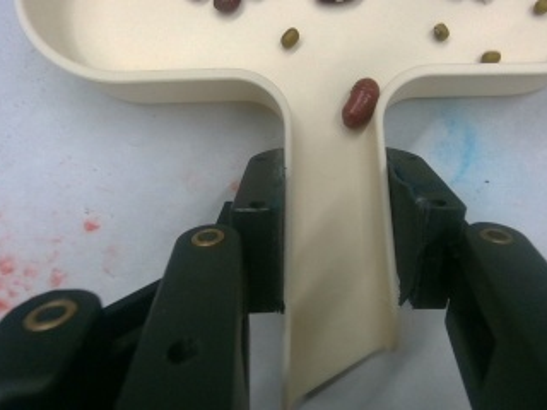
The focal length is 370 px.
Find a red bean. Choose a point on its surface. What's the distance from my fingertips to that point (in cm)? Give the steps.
Where the fingertips would meet: pixel (329, 189), depth ≈ 10.8 cm
Red bean: pixel (359, 106), depth ≈ 10.0 cm
Ahead = object depth − fingertip depth = 10.0 − 10.8 = -0.8 cm
Right of the fingertips ≈ 0.8 cm
Down from the fingertips ≈ -2.2 cm
Total distance = √(ahead² + right² + down²) = √((-0.8)² + 0.8² + (-2.2)²) = 2.5 cm
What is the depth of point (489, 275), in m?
0.061
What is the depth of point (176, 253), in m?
0.066
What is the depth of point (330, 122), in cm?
10.6
